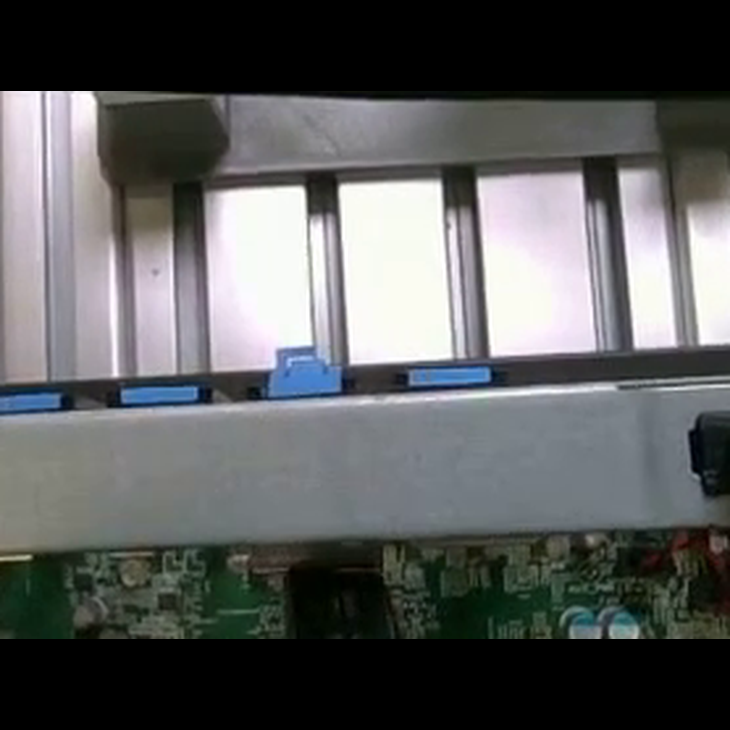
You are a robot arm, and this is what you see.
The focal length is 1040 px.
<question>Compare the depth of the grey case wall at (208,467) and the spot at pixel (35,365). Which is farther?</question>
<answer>spot at pixel (35,365)</answer>
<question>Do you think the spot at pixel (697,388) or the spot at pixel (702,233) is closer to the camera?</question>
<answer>spot at pixel (697,388)</answer>
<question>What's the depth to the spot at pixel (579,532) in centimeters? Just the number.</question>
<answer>12.3</answer>
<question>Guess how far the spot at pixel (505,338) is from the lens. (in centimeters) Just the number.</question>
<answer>29.8</answer>
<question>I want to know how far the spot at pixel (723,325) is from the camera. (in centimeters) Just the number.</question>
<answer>29.8</answer>
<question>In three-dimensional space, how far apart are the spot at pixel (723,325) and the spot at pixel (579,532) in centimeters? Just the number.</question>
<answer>19.3</answer>
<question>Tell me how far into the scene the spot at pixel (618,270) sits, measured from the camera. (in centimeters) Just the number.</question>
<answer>30.0</answer>
